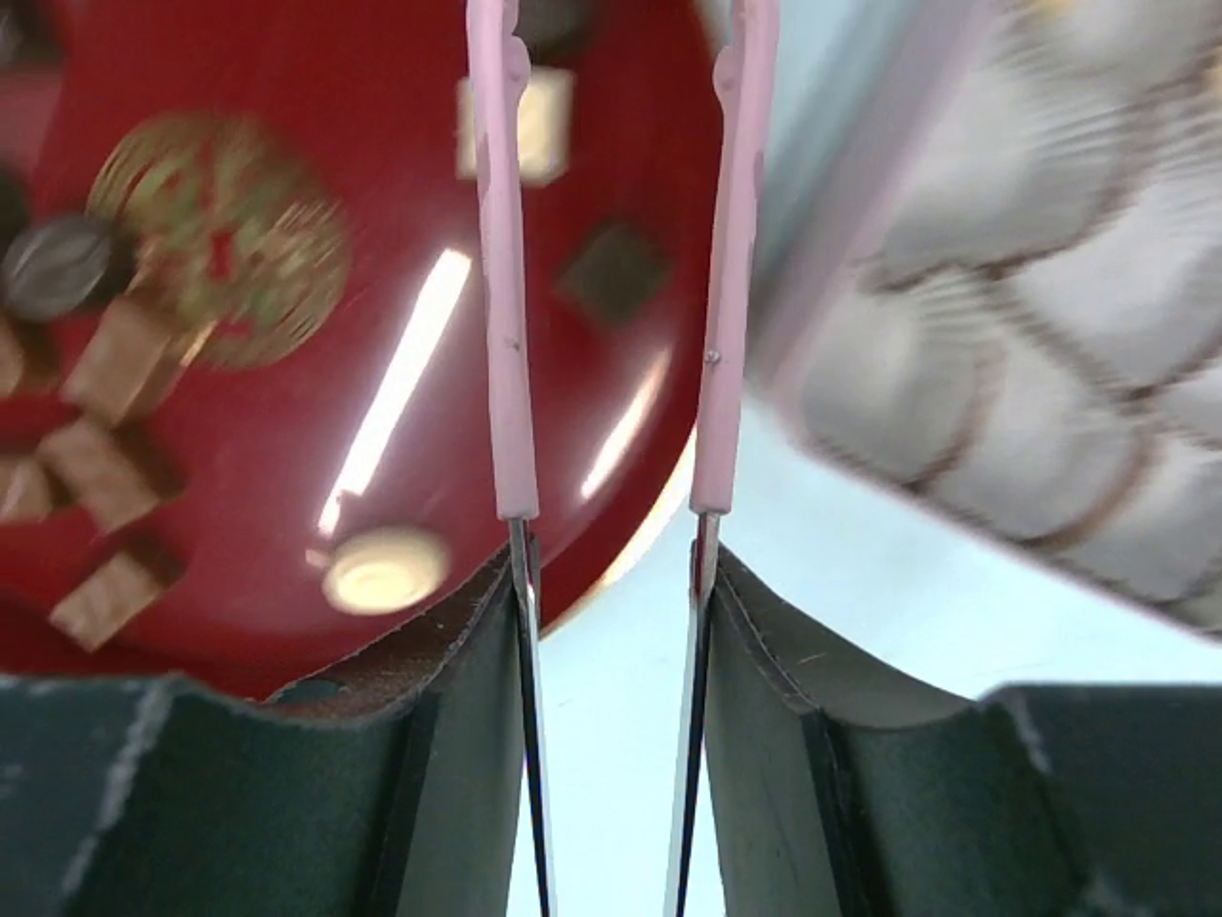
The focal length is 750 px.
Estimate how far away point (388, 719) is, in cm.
5.9
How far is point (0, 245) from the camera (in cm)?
20.1
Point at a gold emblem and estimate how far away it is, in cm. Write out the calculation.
Location: (239, 234)
Endpoints: (158, 285), (306, 167)
Span in pixels = sqrt((306 - 158)**2 + (285 - 167)**2) = 189 px
Actual span ~ 5.6 cm
Distance from the camera = focal length * actual span / span in pixels = 750 * 5.6 / 189 = 22.2 cm
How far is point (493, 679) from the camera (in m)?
0.092
